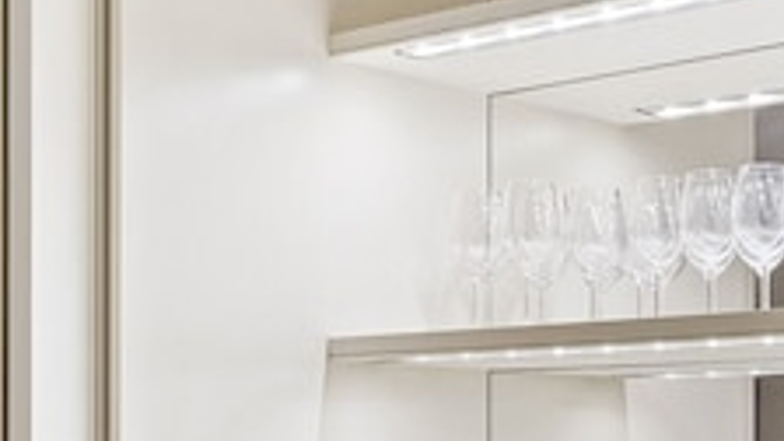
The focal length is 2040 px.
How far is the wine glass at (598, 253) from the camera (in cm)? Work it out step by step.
Opposite edges: (593, 187), (602, 320)
True span ≈ 17.0 cm
Span in pixels = √((602 - 593)² + (320 - 187)²) = 133 px
Depth = focal length · true span / span in pixels = 2040 · 17.0 / 133 = 260.8 cm
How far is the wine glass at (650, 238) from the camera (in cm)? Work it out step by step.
Opposite edges: (650, 177), (658, 316)
True span ≈ 17.5 cm
Span in pixels = √((658 - 650)² + (316 - 177)²) = 139 px
Depth = focal length · true span / span in pixels = 2040 · 17.5 / 139 = 256.8 cm
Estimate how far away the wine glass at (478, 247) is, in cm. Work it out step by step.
Opposite edges: (485, 186), (478, 326)
True span ≈ 19.4 cm
Span in pixels = √((485 - 478)² + (326 - 186)²) = 140 px
Depth = focal length · true span / span in pixels = 2040 · 19.4 / 140 = 282.7 cm
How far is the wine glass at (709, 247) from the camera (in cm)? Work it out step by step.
Opposite edges: (706, 169), (711, 309)
True span ≈ 16.9 cm
Span in pixels = √((711 - 706)² + (309 - 169)²) = 140 px
Depth = focal length · true span / span in pixels = 2040 · 16.9 / 140 = 246.3 cm
